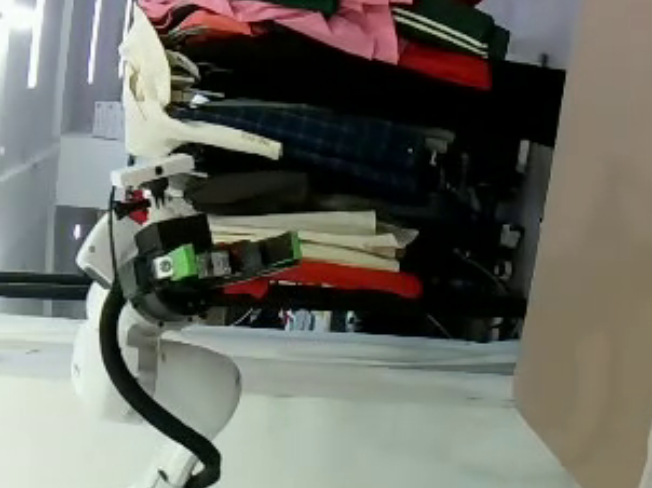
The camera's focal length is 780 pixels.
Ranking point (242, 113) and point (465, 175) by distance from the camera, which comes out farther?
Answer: That's point (465, 175).
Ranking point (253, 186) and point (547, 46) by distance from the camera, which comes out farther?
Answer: That's point (547, 46).
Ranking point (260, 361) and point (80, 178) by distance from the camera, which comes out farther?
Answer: That's point (80, 178).
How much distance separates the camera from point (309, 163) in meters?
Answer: Somewhere near 1.98 m.
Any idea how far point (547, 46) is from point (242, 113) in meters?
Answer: 1.62 m
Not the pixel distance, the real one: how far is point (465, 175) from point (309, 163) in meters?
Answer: roughly 1.54 m
